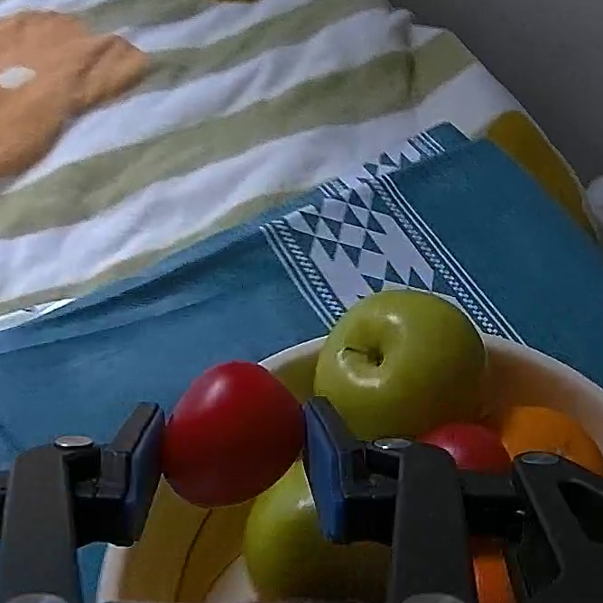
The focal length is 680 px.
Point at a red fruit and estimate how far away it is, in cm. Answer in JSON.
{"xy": [234, 434], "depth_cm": 13.3}
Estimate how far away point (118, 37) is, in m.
0.747
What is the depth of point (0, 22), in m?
0.769
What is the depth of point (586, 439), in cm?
18.7
